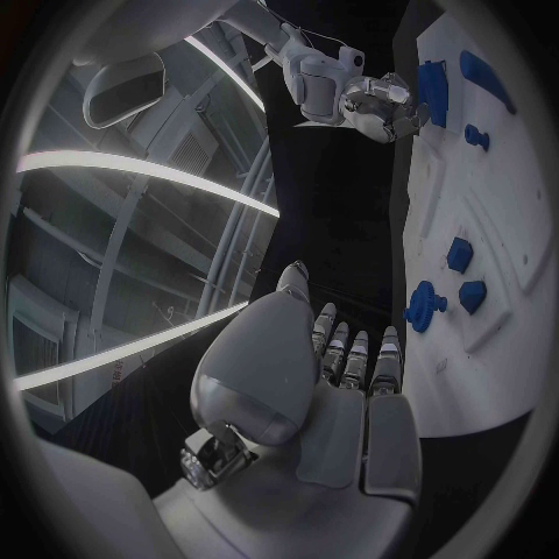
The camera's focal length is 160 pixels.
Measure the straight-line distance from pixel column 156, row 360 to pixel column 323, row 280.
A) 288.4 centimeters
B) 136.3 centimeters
B
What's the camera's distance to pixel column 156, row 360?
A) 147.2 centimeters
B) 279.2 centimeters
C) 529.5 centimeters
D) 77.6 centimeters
D
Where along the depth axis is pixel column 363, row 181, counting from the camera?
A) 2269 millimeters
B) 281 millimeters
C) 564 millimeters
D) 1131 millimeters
D
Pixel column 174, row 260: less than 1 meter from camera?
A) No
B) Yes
A
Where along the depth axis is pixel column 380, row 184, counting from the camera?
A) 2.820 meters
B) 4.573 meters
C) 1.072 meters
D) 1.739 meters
C
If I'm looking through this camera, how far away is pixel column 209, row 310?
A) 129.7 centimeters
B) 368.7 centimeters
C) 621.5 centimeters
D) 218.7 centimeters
D
